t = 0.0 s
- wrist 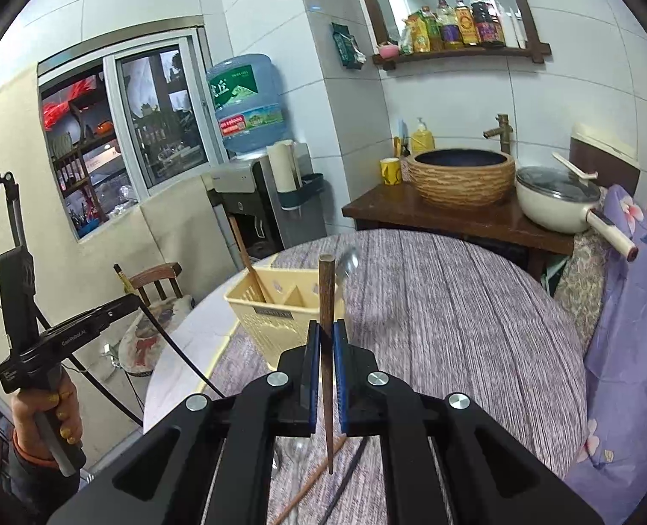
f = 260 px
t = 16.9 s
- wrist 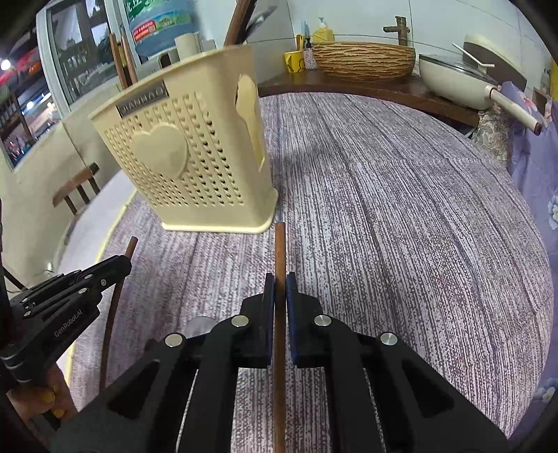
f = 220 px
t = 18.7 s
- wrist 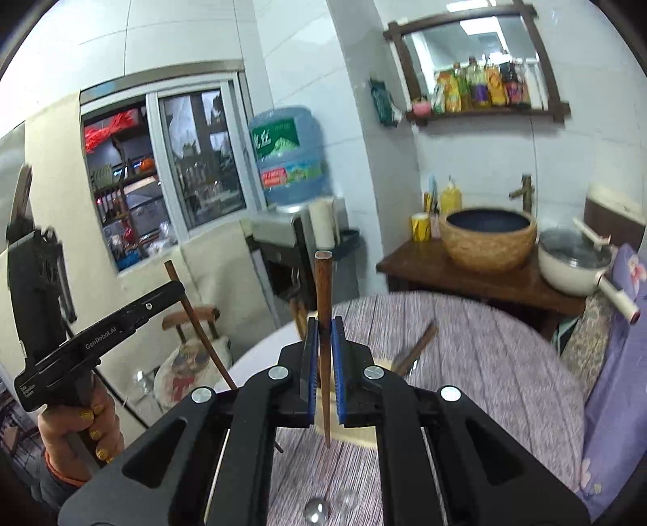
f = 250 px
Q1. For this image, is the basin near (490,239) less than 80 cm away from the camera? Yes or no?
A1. Yes.

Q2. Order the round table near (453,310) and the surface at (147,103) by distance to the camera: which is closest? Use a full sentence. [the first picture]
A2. Of the round table near (453,310) and the surface at (147,103), nearest the camera position is the round table near (453,310).

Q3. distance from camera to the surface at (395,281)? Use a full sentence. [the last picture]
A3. The surface at (395,281) lies at roughly 100.5 cm from the camera.

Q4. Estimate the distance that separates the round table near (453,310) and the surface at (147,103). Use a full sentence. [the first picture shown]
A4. distance from the round table near (453,310) to the surface at (147,103) is roughly 130.4 cm

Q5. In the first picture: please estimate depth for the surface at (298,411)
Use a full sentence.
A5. The depth of the surface at (298,411) is 6.4 cm.

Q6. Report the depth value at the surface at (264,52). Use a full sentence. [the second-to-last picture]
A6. The camera sees the surface at (264,52) at a depth of 67.4 cm.

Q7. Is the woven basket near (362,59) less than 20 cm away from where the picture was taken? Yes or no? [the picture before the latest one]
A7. No.

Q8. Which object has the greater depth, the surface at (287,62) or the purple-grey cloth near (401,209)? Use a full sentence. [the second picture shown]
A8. Between the surface at (287,62) and the purple-grey cloth near (401,209), the one lying at greater depth is the surface at (287,62).

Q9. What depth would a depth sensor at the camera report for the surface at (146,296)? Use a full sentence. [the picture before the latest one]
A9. The surface at (146,296) is at a depth of 16.9 cm.

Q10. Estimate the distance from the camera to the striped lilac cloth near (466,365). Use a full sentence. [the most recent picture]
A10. The image puts the striped lilac cloth near (466,365) at a depth of 42.1 cm.

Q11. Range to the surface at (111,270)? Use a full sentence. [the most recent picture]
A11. From where the picture was taken, the surface at (111,270) is about 70.2 cm away.

